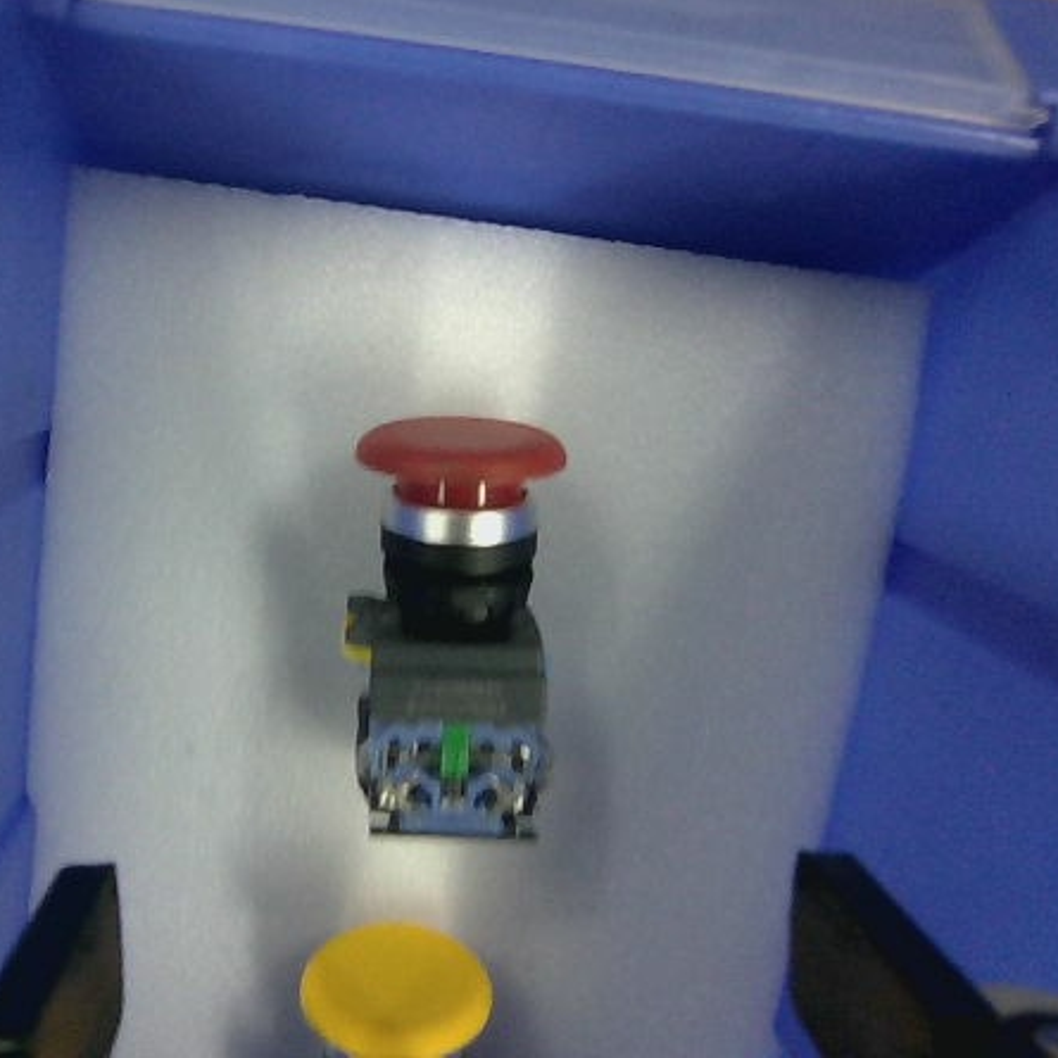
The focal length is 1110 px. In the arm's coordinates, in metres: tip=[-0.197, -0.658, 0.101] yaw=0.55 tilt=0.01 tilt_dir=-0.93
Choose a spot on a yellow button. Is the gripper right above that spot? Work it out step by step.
Yellow button: pixel (388, 987)
Spot straight below the gripper: (431, 762)
Error right in the image ≈ -0.008 m
Error up in the image ≈ -0.054 m
Image right, in the arm's axes = (cos(yaw), sin(yaw)) = (cos(0.55), sin(0.55)) = (0.853, 0.523)
Image up, in the arm's axes = (-sin(yaw), cos(yaw)) = (-0.523, 0.853)
Move = error right * image right + error up * image up = -0.008 * (0.853, 0.523) + (-0.054) * (-0.523, 0.853) = (0.021, -0.050) m
Goal = tip + move = (-0.197, -0.658) + (0.021, -0.050) = (-0.176, -0.708) m
Length of the move = sqrt(0.021^2 + (-0.050)^2) = 0.054 m
Lined up (within 0.02 m)? 0.054 >= 0.02, so no
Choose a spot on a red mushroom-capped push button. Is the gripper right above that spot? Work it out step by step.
Red mushroom-capped push button: pixel (450, 462)
Spot straight below the gripper: (431, 762)
Error right in the image ≈ 0.004 m
Error up in the image ≈ 0.057 m
Image right, in the arm's axes = (cos(yaw), sin(yaw)) = (cos(0.55), sin(0.55)) = (0.853, 0.523)
Image up, in the arm's axes = (-sin(yaw), cos(yaw)) = (-0.523, 0.853)
Move = error right * image right + error up * image up = 0.004 * (0.853, 0.523) + 0.057 * (-0.523, 0.853) = (-0.026, 0.051) m
Goal = tip + move = (-0.197, -0.658) + (-0.026, 0.051) = (-0.223, -0.607) m
Length of the move = sqrt((-0.026)^2 + 0.051^2) = 0.057 m
Lined up (within 0.02 m)? 0.057 >= 0.02, so no
